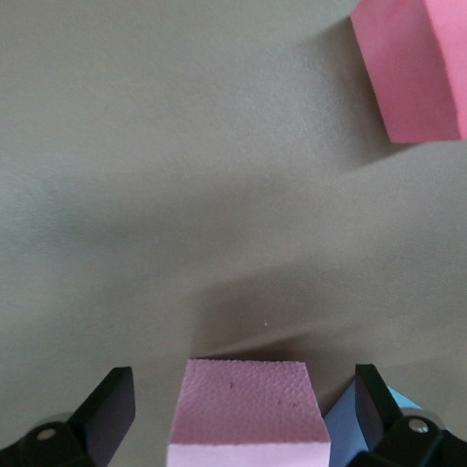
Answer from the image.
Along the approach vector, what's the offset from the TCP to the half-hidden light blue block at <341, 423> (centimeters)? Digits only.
1.8

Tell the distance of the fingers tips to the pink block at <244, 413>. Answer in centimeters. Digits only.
1.7

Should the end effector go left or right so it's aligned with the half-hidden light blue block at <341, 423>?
right

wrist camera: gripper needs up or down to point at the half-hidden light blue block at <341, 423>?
down

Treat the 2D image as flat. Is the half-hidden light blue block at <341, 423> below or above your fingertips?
below

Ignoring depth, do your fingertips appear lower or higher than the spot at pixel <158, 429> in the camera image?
higher

